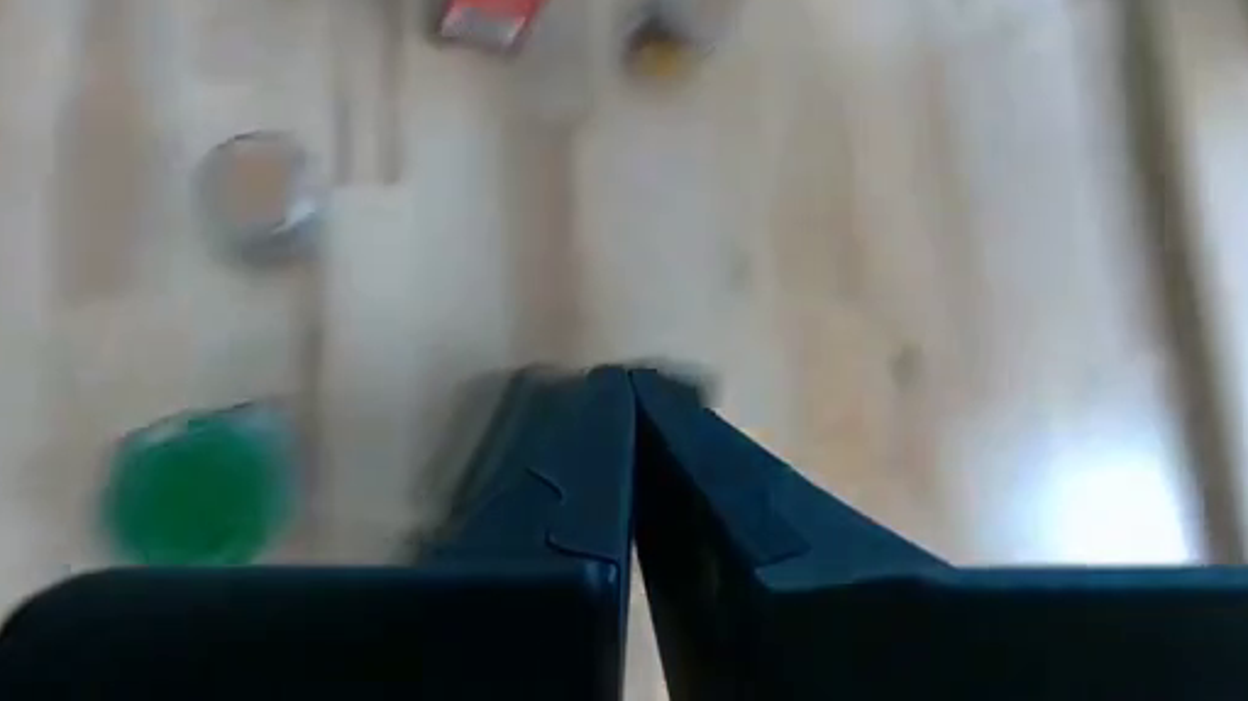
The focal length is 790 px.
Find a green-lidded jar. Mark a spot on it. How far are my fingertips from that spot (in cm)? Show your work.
Where the fingertips would meet: at (628, 398), depth ≈ 10.9 cm
Green-lidded jar: at (201, 487), depth ≈ 20.0 cm
Ahead = object depth - fingertip depth = 20.0 - 10.9 = 9.1 cm
Right of the fingertips ≈ -10.0 cm
Down from the fingertips ≈ 3.8 cm
Distance = √(ahead² + right² + down²) = √(9.1² + (-10.0)² + 3.8²) = 14.0 cm
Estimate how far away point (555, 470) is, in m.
0.073
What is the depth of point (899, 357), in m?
0.394
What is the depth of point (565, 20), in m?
0.373
